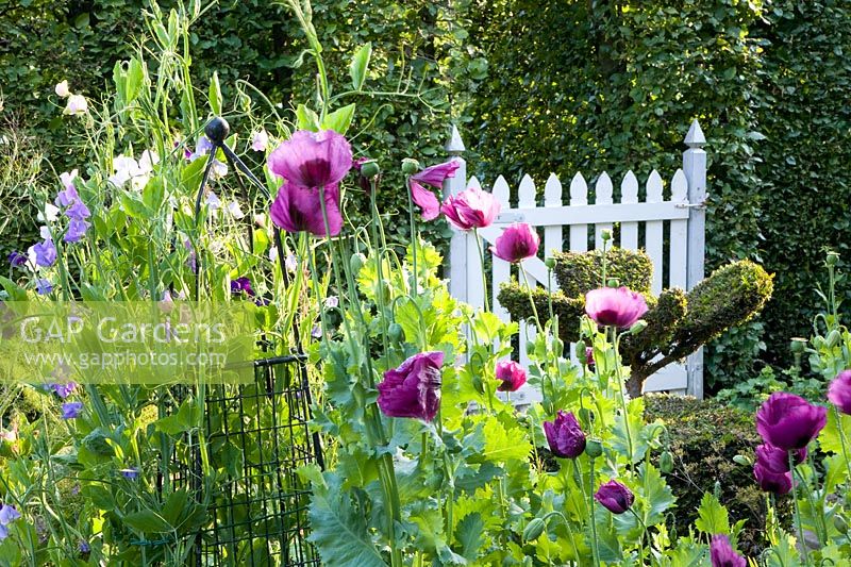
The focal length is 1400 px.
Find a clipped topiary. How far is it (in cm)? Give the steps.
Pixel: (664, 312)
Edges: (498, 297), (762, 307)
Size in the image = √((762 - 498)² + (307 - 297)²) = 264 px
Physical size ≈ 89.7 cm
Depth = focal length × physical size / size in the image = 1400 × 89.7 / 264 = 475.7 cm
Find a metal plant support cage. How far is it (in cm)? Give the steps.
Pixel: (254, 444)
Edges: (219, 118), (257, 562)
Size in the image = √((257 - 219)² + (562 - 118)²) = 446 px
Physical size ≈ 100.5 cm
Depth = focal length × physical size / size in the image = 1400 × 100.5 / 446 = 315.5 cm
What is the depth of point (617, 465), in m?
2.905
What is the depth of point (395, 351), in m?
2.610
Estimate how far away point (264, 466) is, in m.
3.148
